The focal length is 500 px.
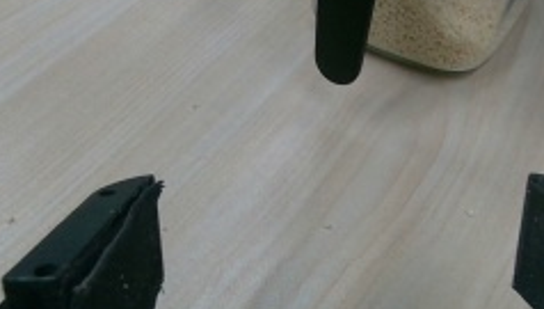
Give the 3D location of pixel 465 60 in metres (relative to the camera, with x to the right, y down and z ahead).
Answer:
(0.068, -0.033, 0.170)

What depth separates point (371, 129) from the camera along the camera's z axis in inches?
6.59

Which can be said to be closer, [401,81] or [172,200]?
[172,200]

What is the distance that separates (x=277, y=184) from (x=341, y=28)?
0.05 m

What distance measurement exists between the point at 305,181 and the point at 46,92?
104 millimetres

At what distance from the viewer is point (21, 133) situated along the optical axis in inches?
6.96

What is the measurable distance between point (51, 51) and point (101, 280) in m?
0.16

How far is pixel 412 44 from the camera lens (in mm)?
172

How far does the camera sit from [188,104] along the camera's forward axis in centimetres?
18.0

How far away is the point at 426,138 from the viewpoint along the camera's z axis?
0.16m

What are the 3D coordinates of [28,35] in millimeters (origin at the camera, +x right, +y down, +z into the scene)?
(-99, -49, 210)

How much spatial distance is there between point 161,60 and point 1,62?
0.207 ft

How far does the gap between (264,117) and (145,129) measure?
0.04 meters

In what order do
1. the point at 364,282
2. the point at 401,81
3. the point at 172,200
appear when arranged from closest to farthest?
the point at 364,282 < the point at 172,200 < the point at 401,81

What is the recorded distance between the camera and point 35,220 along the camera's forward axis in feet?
0.51

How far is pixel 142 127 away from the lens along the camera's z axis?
17.5cm

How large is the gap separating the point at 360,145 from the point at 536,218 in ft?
0.26

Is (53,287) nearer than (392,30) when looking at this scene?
Yes

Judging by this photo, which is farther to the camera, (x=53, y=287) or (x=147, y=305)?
(x=147, y=305)

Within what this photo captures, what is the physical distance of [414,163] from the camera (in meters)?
0.16

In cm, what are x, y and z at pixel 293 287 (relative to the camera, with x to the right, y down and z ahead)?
(0.6, 3.7, 13.6)

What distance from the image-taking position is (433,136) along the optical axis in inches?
6.45

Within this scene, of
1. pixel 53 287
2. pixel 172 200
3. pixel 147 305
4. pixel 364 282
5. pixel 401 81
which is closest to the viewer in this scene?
pixel 53 287
